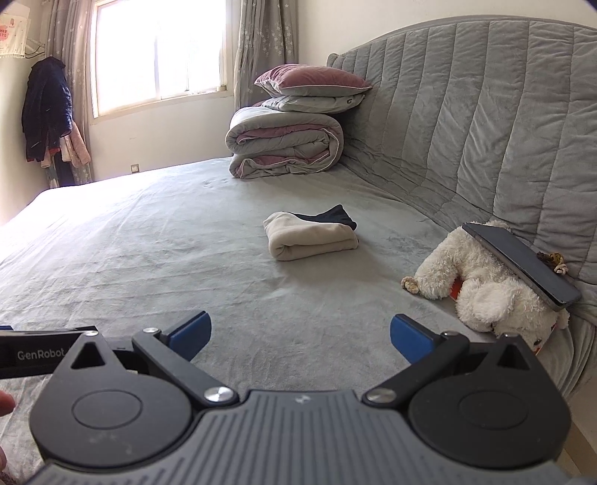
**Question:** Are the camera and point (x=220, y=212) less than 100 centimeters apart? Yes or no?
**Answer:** Yes.

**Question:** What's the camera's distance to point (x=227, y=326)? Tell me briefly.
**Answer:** Roughly 42.2 centimeters.

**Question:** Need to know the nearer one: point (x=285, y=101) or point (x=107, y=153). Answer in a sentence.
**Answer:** It looks like point (x=285, y=101) is nearer.

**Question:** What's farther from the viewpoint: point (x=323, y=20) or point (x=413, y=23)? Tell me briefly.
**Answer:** point (x=323, y=20)

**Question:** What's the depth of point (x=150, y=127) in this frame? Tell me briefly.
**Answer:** Maybe 220.6 centimeters.

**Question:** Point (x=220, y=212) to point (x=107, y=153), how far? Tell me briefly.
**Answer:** About 228.4 centimeters apart.

